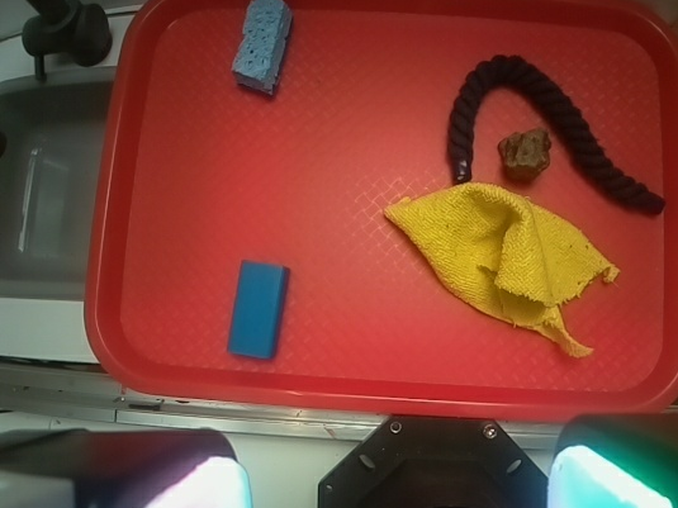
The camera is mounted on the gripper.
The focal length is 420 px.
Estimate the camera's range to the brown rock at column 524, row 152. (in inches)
10.5 inches.
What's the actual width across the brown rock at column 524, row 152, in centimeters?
3.1 centimeters.
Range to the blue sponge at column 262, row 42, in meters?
0.275 meters.
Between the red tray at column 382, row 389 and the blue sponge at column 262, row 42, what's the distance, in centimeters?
24.7 centimeters.
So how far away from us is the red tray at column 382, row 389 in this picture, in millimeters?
272 millimeters.
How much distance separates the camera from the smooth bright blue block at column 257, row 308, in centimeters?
27.0 centimeters.
